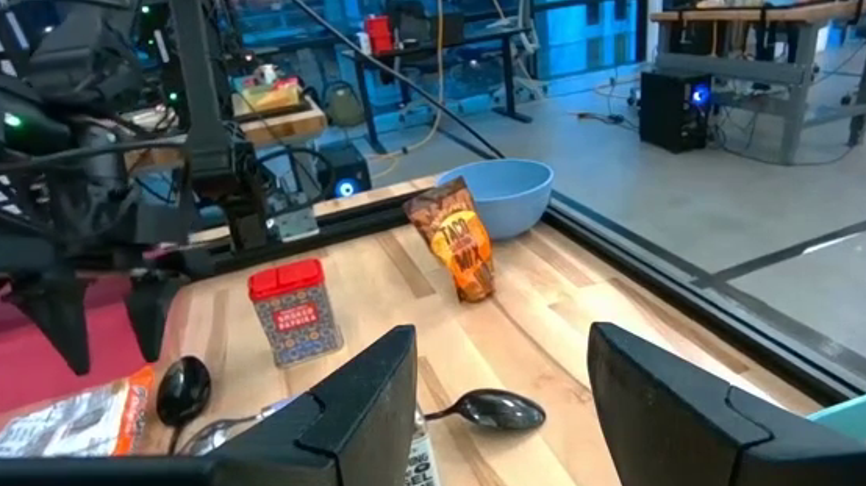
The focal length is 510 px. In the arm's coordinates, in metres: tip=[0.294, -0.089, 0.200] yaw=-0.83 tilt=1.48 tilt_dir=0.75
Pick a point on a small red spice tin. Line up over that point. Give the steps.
Small red spice tin: pixel (288, 293)
Spot straight below the gripper: below the picture
Error right in the picture ≈ -0.187 m
Error up in the picture ≈ 0.299 m
Picture right, in the arm's axes = (cos(yaw), sin(yaw)) = (cos(-0.83), sin(-0.83)) = (0.675, -0.738)
Picture up, in the arm's axes = (-sin(yaw), cos(yaw)) = (0.738, 0.675)
Move = error right · picture right + error up · picture up = -0.187 · (0.675, -0.738) + 0.299 · (0.738, 0.675) = (0.094, 0.340) m
Target = tip + move = (0.294, -0.089) + (0.094, 0.340) = (0.388, 0.251) m
Distance to move = √(0.094² + 0.340²) = 0.353 m
Lined up to begin with (within 0.02 m)? 0.353 ≥ 0.02, so no
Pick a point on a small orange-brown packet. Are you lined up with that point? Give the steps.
Small orange-brown packet: pixel (441, 213)
Spot straight below the gripper: below the picture
Error right in the picture ≈ -0.051 m
Error up in the picture ≈ 0.390 m
Picture right, in the arm's axes = (cos(yaw), sin(yaw)) = (cos(-0.83), sin(-0.83)) = (0.675, -0.738)
Picture up, in the arm's axes = (-sin(yaw), cos(yaw)) = (0.738, 0.675)
Move = error right · picture right + error up · picture up = -0.051 · (0.675, -0.738) + 0.390 · (0.738, 0.675) = (0.253, 0.301) m
Target = tip + move = (0.294, -0.089) + (0.253, 0.301) = (0.547, 0.212) m
Distance to move = √(0.253² + 0.301²) = 0.393 m
Lined up (within 0.02 m)? 0.393 ≥ 0.02, so no
